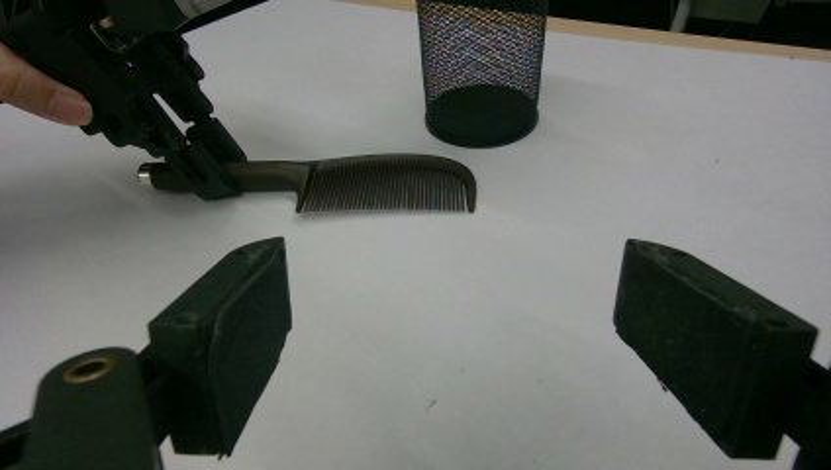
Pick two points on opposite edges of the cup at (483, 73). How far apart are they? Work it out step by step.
Physical size: about 7.4 cm
Opposite edges: (424, 73), (539, 73)
Size in pixels = 539 - 424 = 115 px
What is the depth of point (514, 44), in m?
0.246
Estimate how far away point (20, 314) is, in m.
0.227
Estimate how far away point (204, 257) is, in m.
0.244
